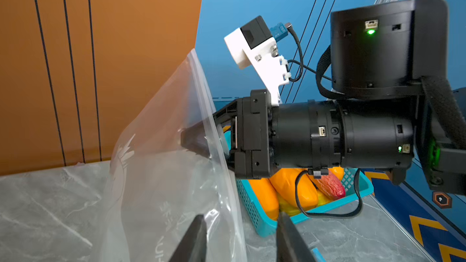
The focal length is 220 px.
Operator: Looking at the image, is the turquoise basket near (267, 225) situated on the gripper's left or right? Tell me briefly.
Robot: Confirmed: right.
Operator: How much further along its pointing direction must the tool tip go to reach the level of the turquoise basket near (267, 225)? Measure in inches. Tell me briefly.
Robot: The turquoise basket near (267, 225): 8.2 inches.
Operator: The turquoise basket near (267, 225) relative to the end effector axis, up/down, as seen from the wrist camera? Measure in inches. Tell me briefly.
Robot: Go 11.8 inches down.
